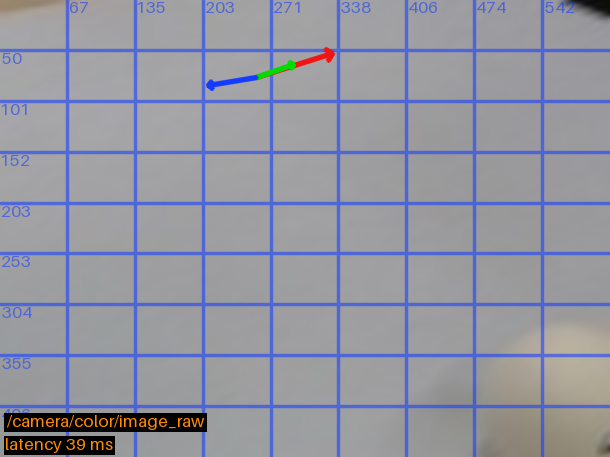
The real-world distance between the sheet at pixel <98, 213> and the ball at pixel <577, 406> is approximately 16 cm.
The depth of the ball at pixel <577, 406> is 21 cm.
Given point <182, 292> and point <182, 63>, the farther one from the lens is point <182, 63>.
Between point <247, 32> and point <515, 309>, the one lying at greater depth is point <247, 32>.
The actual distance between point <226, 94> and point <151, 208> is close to 9 cm.
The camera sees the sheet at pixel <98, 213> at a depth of 30 cm.
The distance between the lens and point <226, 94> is 39 cm.
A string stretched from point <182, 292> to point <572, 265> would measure 13 cm.
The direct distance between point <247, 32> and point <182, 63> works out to 5 cm.
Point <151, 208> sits 31 cm from the camera.
